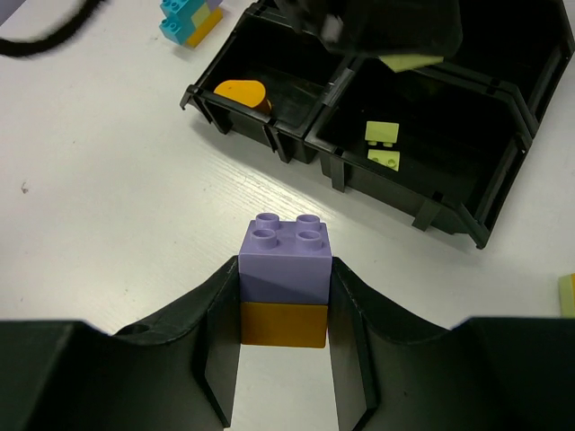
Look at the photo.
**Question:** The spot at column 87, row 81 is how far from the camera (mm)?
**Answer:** Around 501 millimetres.

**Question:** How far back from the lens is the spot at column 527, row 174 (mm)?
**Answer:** Around 349 millimetres.

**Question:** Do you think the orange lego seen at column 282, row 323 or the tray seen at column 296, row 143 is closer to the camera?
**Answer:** The orange lego.

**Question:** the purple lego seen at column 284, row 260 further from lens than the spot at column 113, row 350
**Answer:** Yes.

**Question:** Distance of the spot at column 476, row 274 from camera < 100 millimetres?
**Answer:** No.

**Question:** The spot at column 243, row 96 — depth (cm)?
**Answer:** Around 39.8 centimetres.

